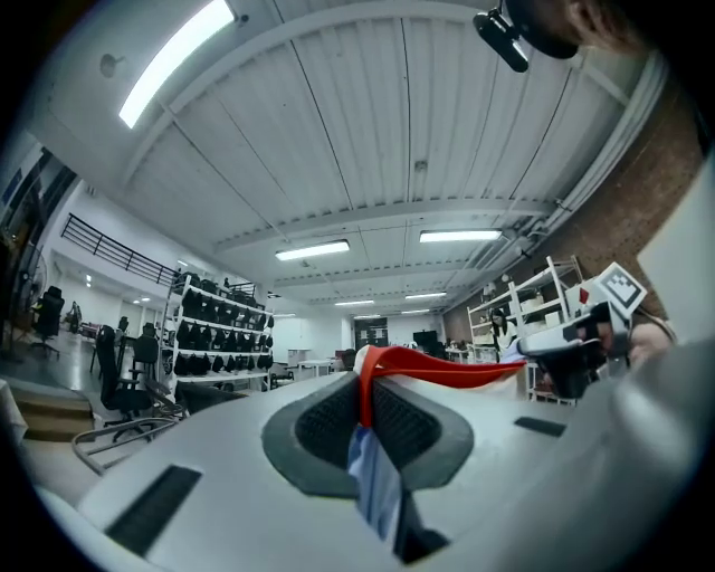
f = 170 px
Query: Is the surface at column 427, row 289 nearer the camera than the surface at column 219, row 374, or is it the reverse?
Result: surface at column 219, row 374
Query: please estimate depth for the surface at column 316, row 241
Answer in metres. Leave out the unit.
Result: 2.81
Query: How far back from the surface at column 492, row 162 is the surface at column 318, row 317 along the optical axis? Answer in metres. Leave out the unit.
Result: 3.89
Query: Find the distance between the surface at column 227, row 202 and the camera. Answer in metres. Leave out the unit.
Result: 1.78
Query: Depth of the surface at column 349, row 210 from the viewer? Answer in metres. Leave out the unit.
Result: 2.18
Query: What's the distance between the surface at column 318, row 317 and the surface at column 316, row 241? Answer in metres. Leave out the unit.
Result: 3.04
